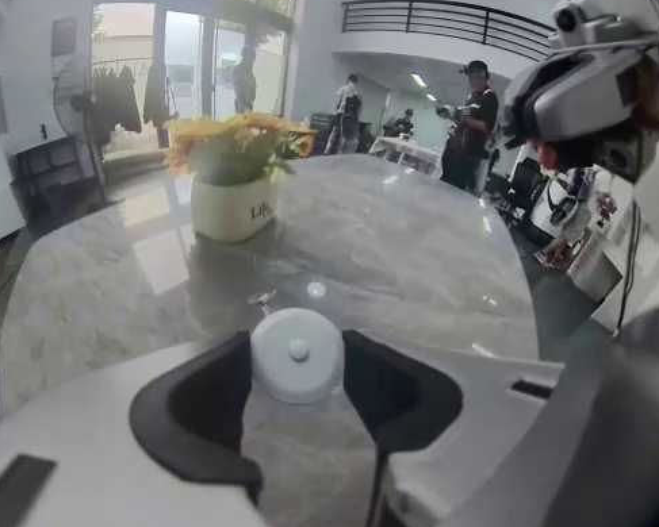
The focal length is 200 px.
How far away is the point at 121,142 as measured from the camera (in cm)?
160.0

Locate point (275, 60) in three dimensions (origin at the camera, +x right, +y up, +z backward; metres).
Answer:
(-0.910, 3.955, -2.714)

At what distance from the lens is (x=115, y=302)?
142 mm

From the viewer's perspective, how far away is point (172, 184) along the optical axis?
1.105 ft

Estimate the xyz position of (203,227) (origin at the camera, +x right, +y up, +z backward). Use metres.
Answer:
(-0.163, 0.044, -0.230)

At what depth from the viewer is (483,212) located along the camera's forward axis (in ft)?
1.97

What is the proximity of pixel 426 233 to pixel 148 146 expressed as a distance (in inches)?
142.87

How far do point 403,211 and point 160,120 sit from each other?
343.0 cm

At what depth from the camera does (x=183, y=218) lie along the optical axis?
26.4 centimetres

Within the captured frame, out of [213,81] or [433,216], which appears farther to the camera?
[213,81]

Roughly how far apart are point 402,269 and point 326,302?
0.13 m

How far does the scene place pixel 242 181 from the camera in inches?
8.56

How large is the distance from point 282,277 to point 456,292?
0.788ft

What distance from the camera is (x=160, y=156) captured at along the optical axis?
2.12m

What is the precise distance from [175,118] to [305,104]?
2.87 meters

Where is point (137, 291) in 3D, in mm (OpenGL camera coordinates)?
(-198, -37, -159)

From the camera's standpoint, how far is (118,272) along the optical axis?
0.539 ft

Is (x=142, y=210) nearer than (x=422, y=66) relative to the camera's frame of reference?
Yes

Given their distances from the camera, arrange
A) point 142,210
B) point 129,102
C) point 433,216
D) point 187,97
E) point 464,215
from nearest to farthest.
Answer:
1. point 142,210
2. point 433,216
3. point 464,215
4. point 129,102
5. point 187,97

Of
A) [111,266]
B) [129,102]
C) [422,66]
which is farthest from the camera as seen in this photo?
[422,66]

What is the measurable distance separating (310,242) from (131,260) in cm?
24.1

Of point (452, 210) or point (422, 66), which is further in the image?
point (422, 66)

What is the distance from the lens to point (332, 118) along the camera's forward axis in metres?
3.56
